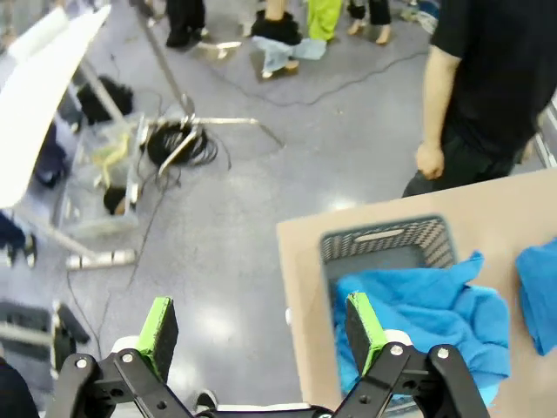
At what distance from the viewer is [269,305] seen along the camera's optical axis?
141.5 cm

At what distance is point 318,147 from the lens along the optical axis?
1755 millimetres

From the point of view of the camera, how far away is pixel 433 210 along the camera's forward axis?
0.615 metres

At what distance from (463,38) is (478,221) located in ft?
1.286

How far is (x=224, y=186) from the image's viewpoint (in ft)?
5.620

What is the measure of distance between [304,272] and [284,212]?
1023 millimetres

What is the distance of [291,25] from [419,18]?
1.361 metres

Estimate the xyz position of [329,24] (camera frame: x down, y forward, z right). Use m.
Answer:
(-1.330, 1.982, 0.356)

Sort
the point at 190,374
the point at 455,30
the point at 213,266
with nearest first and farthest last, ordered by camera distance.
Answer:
the point at 455,30, the point at 190,374, the point at 213,266

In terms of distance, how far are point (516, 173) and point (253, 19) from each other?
2.249m

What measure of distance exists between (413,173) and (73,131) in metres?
2.488

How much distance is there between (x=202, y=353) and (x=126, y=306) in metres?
0.495

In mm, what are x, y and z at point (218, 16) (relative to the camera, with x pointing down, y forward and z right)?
(-1800, 2516, -564)

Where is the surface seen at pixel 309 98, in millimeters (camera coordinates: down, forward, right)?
(-709, 1925, 189)

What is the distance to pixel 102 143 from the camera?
1.968 metres

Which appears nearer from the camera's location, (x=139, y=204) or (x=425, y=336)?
(x=425, y=336)

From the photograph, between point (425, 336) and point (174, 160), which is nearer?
point (425, 336)

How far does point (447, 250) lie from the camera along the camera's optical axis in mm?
469

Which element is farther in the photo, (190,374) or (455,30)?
(190,374)

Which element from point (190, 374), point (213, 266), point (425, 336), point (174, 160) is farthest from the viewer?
point (174, 160)

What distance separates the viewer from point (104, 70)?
2.435 m

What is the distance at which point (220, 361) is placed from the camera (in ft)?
4.338

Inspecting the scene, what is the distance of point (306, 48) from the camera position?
2083 mm
